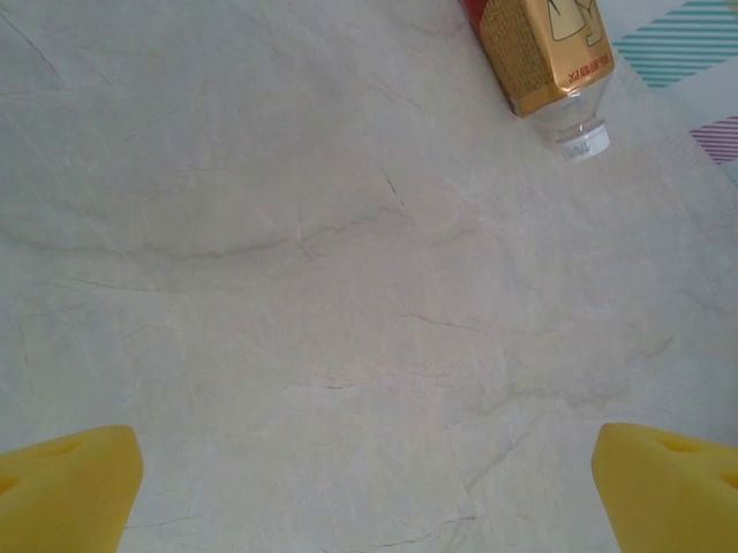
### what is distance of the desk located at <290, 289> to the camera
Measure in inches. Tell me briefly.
Roughly 8.5in.

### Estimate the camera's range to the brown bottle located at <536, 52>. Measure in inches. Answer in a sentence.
The brown bottle located at <536, 52> sits about 10.9in away.

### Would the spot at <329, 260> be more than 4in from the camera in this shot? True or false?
true

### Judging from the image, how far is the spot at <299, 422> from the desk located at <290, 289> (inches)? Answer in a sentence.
It's about 2.5in.

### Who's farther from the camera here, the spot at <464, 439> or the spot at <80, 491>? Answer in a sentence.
I think the spot at <464, 439>.

